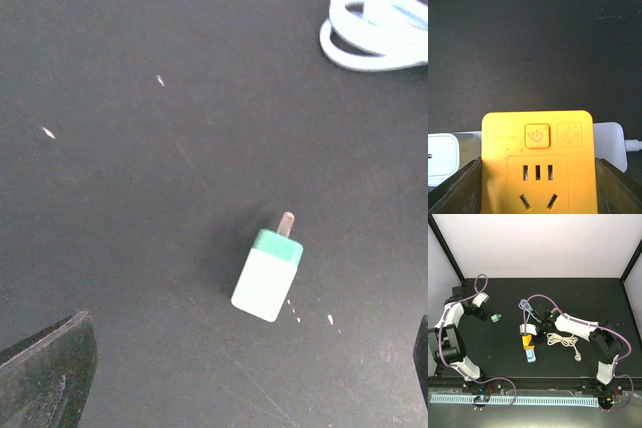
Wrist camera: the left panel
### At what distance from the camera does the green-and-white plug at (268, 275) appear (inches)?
approx. 7.4 inches

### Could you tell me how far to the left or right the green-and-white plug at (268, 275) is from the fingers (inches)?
right 0.2 inches

